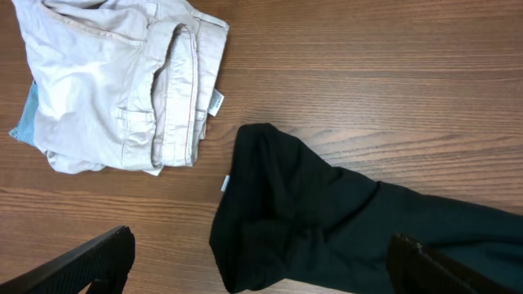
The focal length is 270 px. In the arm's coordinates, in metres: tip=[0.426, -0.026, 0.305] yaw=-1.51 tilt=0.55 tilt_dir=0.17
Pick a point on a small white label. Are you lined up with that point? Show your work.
Small white label: at (216, 99)
Spot straight below the gripper: (274, 189)
Gap right in the image ≈ -0.089 m
Gap up in the image ≈ 0.136 m
Image right, in the arm's axes = (cos(yaw), sin(yaw)) = (cos(-1.51), sin(-1.51)) = (0.061, -0.998)
Image up, in the arm's axes = (-sin(yaw), cos(yaw)) = (0.998, 0.061)
Move = gap right · image right + gap up · image up = -0.089 · (0.061, -0.998) + 0.136 · (0.998, 0.061) = (0.130, 0.097) m
Goal = tip + move = (0.426, -0.026) + (0.130, 0.097) = (0.556, 0.071) m
Distance to move = √(0.130² + 0.097²) = 0.162 m
Lined up (within 0.02 m)? 0.162 ≥ 0.02, so no
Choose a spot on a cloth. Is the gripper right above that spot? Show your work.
Cloth: at (309, 219)
Spot straight below the gripper: (274, 189)
Gap right in the image ≈ 0.051 m
Gap up in the image ≈ -0.041 m
Image right, in the arm's axes = (cos(yaw), sin(yaw)) = (cos(-1.51), sin(-1.51)) = (0.061, -0.998)
Image up, in the arm's axes = (-sin(yaw), cos(yaw)) = (0.998, 0.061)
Move = gap right · image right + gap up · image up = 0.051 · (0.061, -0.998) + (-0.041) · (0.998, 0.061) = (-0.038, -0.053) m
Goal = tip + move = (0.426, -0.026) + (-0.038, -0.053) = (0.388, -0.079) m
Distance to move = √((-0.038)² + (-0.053)²) = 0.065 m
Lined up (within 0.02 m)? 0.065 ≥ 0.02, so no
